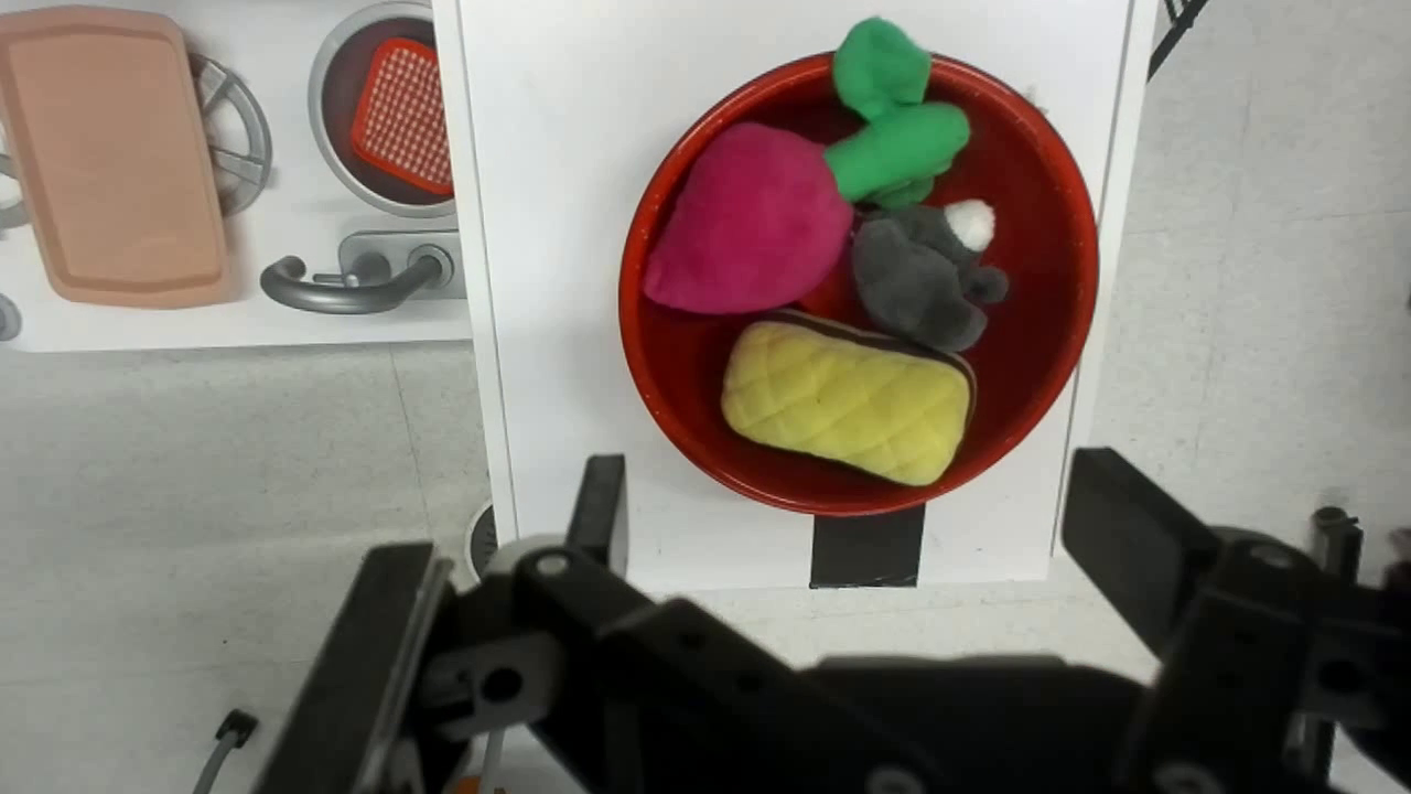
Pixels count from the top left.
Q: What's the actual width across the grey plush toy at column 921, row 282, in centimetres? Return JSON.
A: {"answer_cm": 4.6}
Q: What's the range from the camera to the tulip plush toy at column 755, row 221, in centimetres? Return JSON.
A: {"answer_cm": 25.4}
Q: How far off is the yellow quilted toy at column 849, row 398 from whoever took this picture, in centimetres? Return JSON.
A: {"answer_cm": 26.9}
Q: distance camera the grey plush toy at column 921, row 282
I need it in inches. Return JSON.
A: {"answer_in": 10.5}
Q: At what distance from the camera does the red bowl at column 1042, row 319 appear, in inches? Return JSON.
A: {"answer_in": 11.1}
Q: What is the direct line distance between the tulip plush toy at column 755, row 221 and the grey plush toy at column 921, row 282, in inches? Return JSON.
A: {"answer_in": 2.3}
